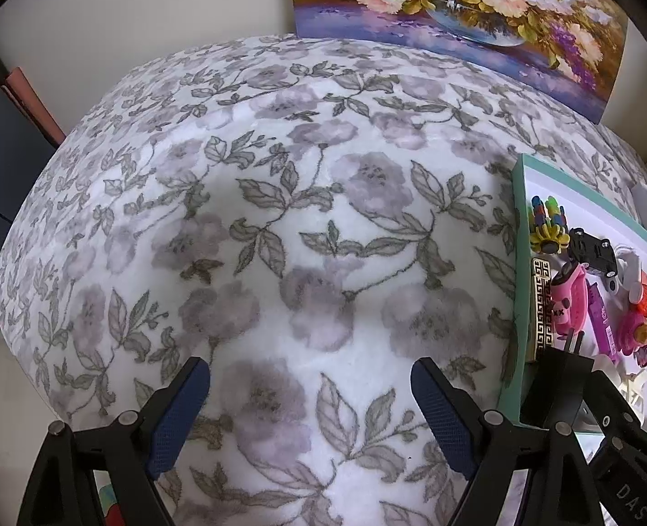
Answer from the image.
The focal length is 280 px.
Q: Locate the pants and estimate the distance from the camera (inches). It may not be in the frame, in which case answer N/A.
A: N/A
